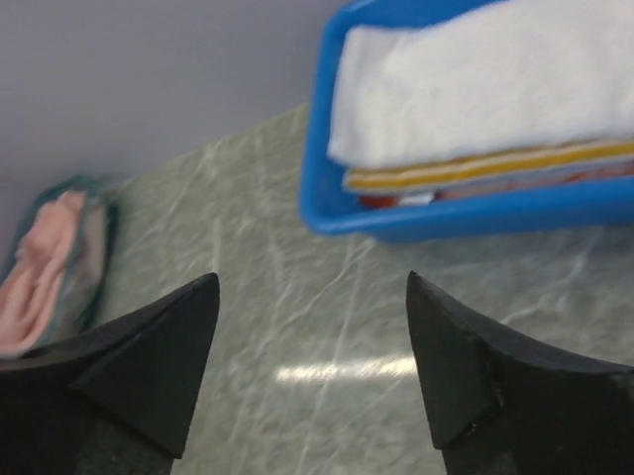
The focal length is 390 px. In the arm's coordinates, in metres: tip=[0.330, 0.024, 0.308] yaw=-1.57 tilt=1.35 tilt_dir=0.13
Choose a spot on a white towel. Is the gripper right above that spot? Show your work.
White towel: at (516, 73)
Where the gripper would land: (474, 366)
Error right in the picture ≈ 0.097 m
Error up in the picture ≈ 0.257 m
Picture right, in the arm's axes = (cos(yaw), sin(yaw)) = (cos(-1.57), sin(-1.57)) = (0.001, -1.000)
Picture up, in the arm's axes = (-sin(yaw), cos(yaw)) = (1.000, 0.001)
Move = error right × picture right + error up × picture up = 0.097 × (0.001, -1.000) + 0.257 × (1.000, 0.001) = (0.257, -0.097) m
Target = tip + move = (0.330, 0.024) + (0.257, -0.097) = (0.587, -0.073) m
Length of the move = √(0.257² + (-0.097)²) = 0.275 m
Lined up (within 0.02 m)? 0.275 ≥ 0.02, so no
